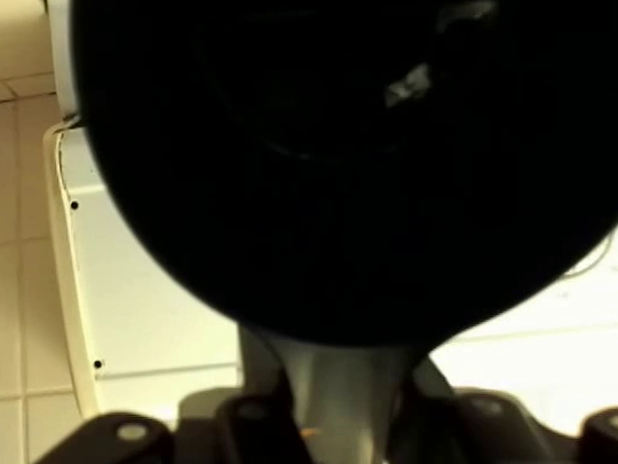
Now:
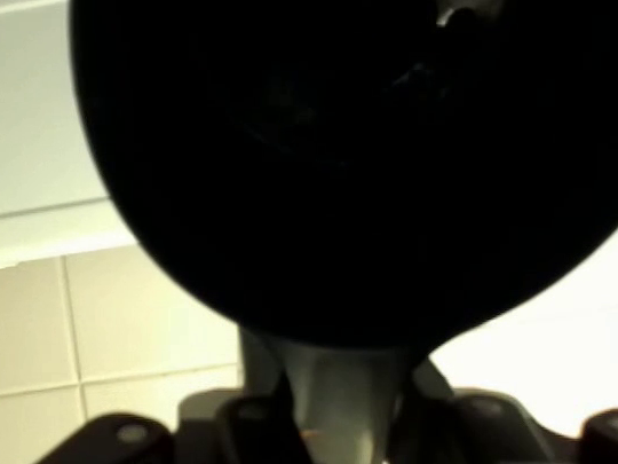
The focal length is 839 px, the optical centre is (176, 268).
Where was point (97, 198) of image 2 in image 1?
[228, 363]
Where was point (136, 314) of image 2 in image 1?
out of view
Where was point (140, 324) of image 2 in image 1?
out of view
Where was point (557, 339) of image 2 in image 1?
out of view
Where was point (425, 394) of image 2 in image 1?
on the gripper
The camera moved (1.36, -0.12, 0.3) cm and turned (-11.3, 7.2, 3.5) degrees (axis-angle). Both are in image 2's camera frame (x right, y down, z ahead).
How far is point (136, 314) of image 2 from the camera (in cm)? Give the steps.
Same point in image 1: out of view, so can't triangulate
Estimated depth ≈ 56.6 cm
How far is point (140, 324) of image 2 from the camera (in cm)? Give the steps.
Same point in image 1: out of view, so can't triangulate
Estimated depth ≈ 56.6 cm
